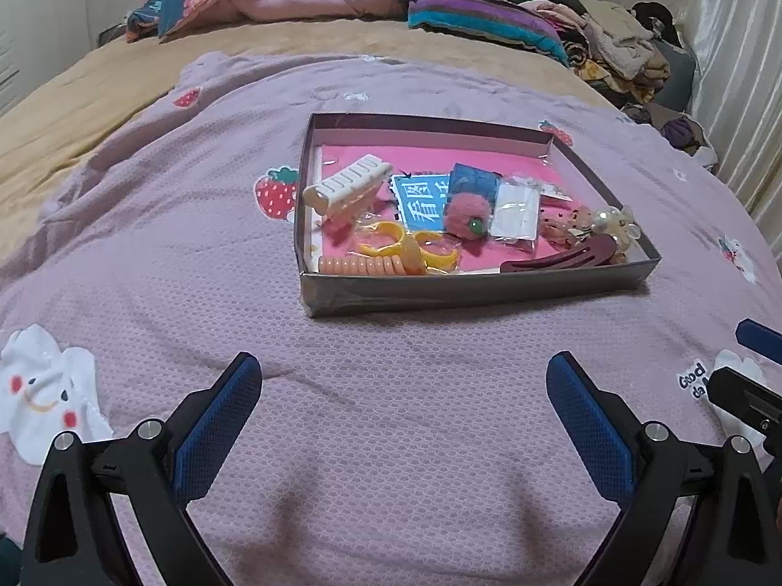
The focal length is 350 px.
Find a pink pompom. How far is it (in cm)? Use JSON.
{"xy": [466, 215], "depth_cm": 26.2}
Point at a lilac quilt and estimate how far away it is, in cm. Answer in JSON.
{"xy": [403, 485], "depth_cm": 15.2}
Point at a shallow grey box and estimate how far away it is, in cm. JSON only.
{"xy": [327, 295], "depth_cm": 20.3}
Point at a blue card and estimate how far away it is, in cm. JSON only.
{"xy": [422, 194], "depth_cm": 31.7}
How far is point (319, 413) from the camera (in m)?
0.174
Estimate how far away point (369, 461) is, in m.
0.160
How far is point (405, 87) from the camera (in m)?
0.514
